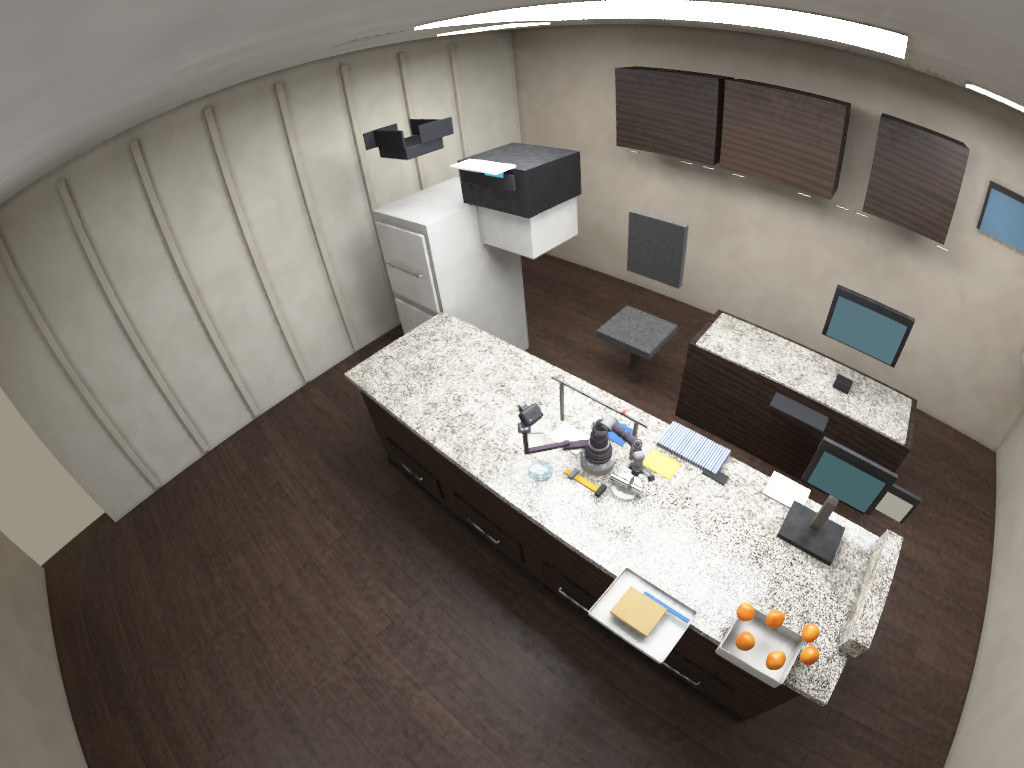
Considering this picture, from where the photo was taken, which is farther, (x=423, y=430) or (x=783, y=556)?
(x=423, y=430)

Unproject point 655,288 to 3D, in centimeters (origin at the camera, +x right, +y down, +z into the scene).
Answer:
(156.9, -104.4, 492.3)

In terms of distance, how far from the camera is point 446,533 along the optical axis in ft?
9.801

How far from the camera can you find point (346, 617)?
2554 millimetres

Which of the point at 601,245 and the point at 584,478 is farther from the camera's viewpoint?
the point at 601,245

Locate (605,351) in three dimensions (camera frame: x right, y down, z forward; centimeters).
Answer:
(85.5, -29.7, 424.6)

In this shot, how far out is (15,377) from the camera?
208.7 cm

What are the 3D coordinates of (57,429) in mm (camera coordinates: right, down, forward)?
(-3596, 360, 2482)

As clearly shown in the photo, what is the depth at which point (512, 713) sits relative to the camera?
2.079m

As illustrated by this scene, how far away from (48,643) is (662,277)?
19.162 feet

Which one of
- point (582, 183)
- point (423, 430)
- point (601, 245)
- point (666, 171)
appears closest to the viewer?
point (423, 430)

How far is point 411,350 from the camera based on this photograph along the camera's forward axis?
309.2 cm

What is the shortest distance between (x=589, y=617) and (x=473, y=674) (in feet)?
2.387

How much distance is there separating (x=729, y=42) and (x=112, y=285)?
16.857ft

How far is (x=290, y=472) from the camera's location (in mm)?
3476

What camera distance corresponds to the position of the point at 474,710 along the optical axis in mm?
2104

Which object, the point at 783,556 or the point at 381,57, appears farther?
the point at 381,57

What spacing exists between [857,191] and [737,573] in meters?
3.134

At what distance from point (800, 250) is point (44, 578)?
758.8cm

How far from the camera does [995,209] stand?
194.9cm

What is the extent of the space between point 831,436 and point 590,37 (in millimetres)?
4033

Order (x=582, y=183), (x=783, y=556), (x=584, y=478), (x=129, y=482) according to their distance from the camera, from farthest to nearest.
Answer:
(x=582, y=183) → (x=129, y=482) → (x=584, y=478) → (x=783, y=556)

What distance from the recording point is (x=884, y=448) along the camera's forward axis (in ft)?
7.576
